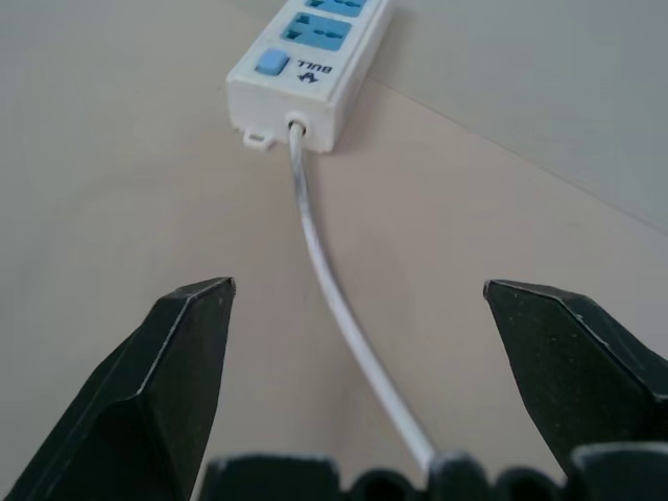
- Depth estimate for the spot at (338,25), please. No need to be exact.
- 237 millimetres.
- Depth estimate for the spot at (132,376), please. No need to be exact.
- 61 millimetres.
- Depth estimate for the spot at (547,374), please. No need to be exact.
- 78 millimetres.
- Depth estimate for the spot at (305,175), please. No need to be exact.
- 213 millimetres.
